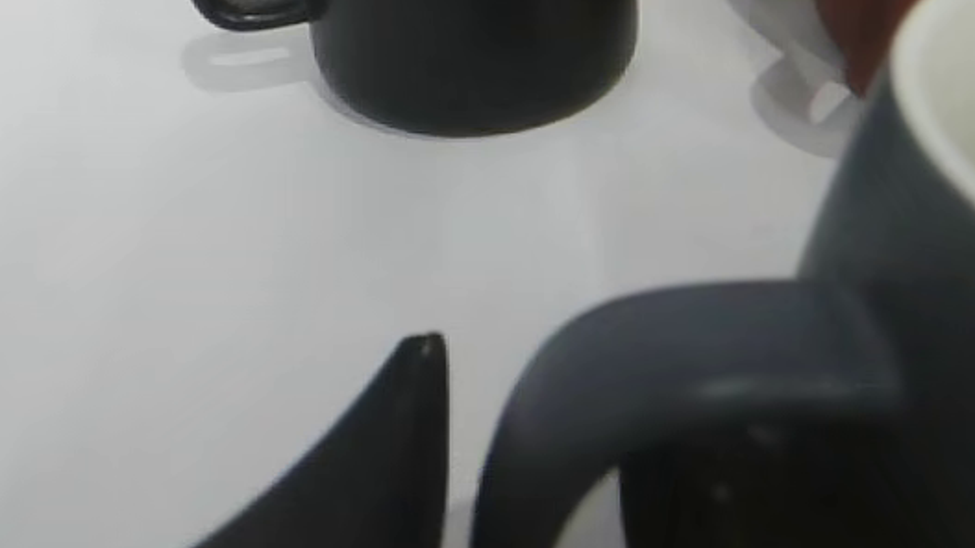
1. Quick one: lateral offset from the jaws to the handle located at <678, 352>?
right: 1.3 centimetres
